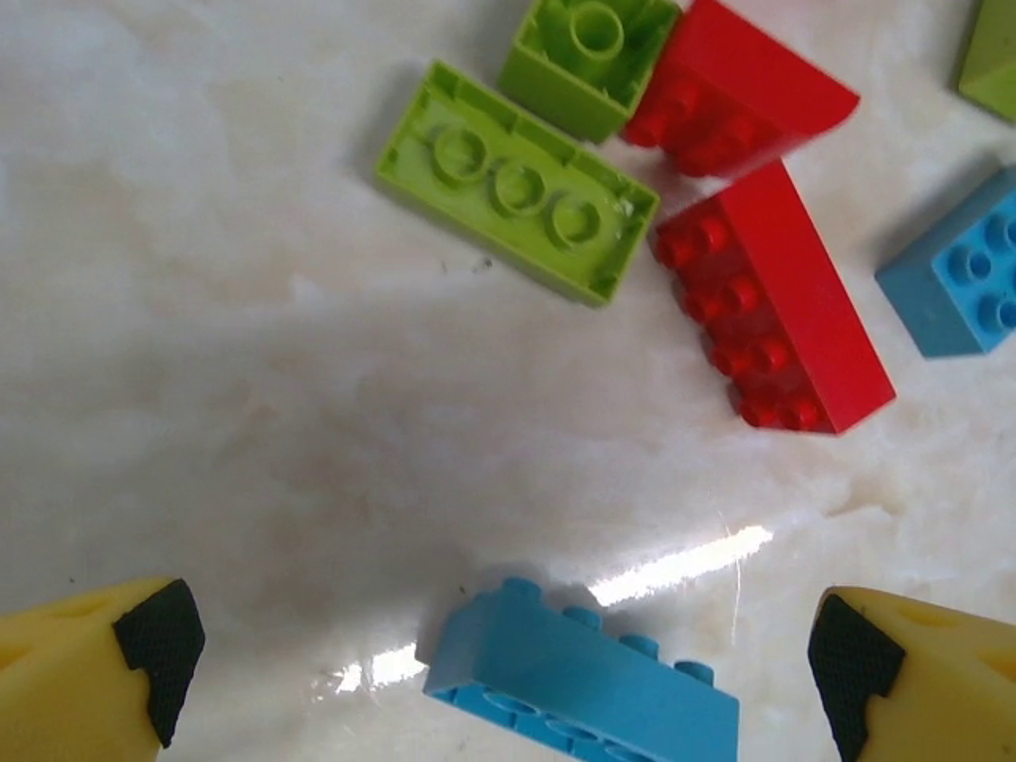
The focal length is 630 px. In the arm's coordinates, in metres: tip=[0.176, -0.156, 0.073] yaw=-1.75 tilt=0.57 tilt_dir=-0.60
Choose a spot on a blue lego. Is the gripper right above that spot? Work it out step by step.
Blue lego: pixel (537, 670)
Going straight down, the gripper lands at: (437, 540)
Error right in the picture ≈ 0.016 m
Error up in the picture ≈ -0.020 m
Picture right, in the arm's axes = (cos(yaw), sin(yaw)) = (cos(-1.75), sin(-1.75)) = (-0.178, -0.984)
Picture up, in the arm's axes = (-sin(yaw), cos(yaw)) = (0.984, -0.178)
Move = error right × picture right + error up × picture up = 0.016 × (-0.178, -0.984) + (-0.020) × (0.984, -0.178) = (-0.023, -0.012) m
Target = tip + move = (0.176, -0.156) + (-0.023, -0.012) = (0.153, -0.168) m
Length of the move = √((-0.023)² + (-0.012)²) = 0.026 m
Lined up (within 0.02 m)? 0.026 ≥ 0.02, so no
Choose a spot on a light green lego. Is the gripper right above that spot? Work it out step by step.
Light green lego: pixel (467, 154)
Going straight down, the gripper lands at: (437, 540)
Error right in the picture ≈ 0.004 m
Error up in the picture ≈ 0.093 m
Picture right, in the arm's axes = (cos(yaw), sin(yaw)) = (cos(-1.75), sin(-1.75)) = (-0.178, -0.984)
Picture up, in the arm's axes = (-sin(yaw), cos(yaw)) = (0.984, -0.178)
Move = error right × picture right + error up × picture up = 0.004 × (-0.178, -0.984) + 0.093 × (0.984, -0.178) = (0.091, -0.020) m
Target = tip + move = (0.176, -0.156) + (0.091, -0.020) = (0.267, -0.176) m
Length of the move = √(0.091² + (-0.020)²) = 0.093 m
Lined up (within 0.02 m)? 0.093 ≥ 0.02, so no
